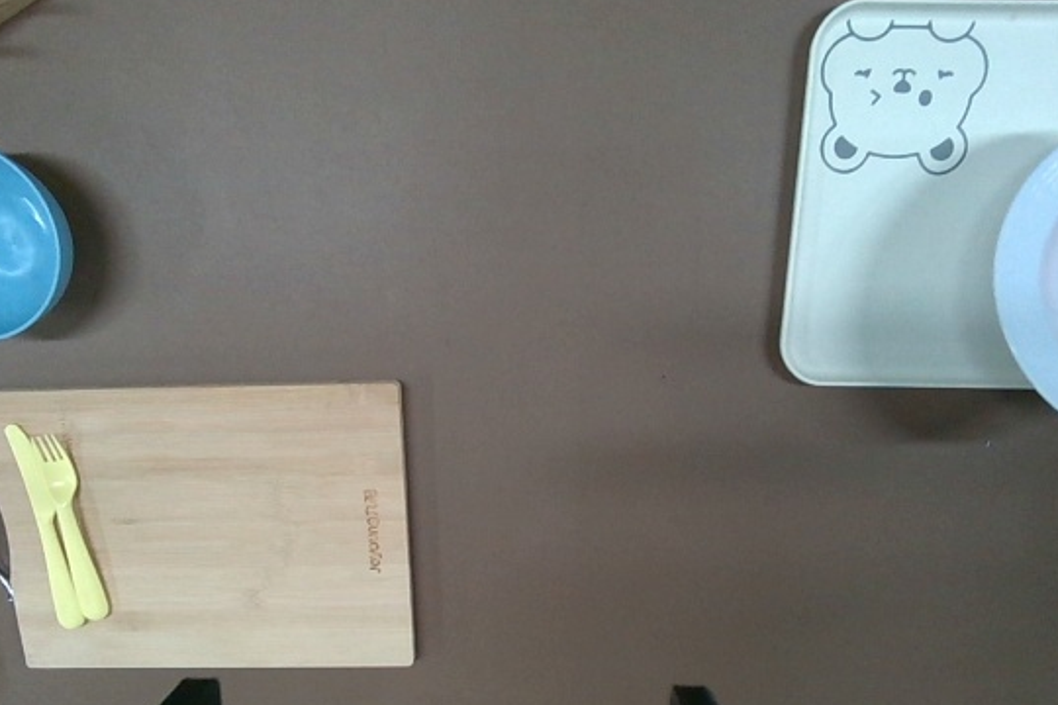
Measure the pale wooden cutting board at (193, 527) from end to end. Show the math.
True size: about 32.4 cm
Edge pixels: (6, 530), (406, 524)
Apparent size = sqrt((406 - 6)^2 + (530 - 524)^2) = 400 px
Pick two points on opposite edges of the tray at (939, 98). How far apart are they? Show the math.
True size: about 26.8 cm
Edge pixels: (930, 387), (969, 1)
Apparent size = sqrt((969 - 930)^2 + (387 - 1)^2) = 388 px
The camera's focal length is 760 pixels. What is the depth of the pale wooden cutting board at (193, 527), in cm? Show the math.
Depth = focal length * true size / apparent size = 760 * 32.4 / 400 = 61.6 cm
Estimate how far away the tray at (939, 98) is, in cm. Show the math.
Depth = focal length * true size / apparent size = 760 * 26.8 / 388 = 52.5 cm
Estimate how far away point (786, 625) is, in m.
0.631
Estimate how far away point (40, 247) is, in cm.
55.4
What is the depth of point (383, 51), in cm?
53.0
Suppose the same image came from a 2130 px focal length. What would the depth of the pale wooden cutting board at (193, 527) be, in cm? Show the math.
Depth = focal length * true size / apparent size = 2130 * 32.4 / 400 = 172.5 cm
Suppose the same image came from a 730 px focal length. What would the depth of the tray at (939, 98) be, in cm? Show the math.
Depth = focal length * true size / apparent size = 730 * 26.8 / 388 = 50.4 cm
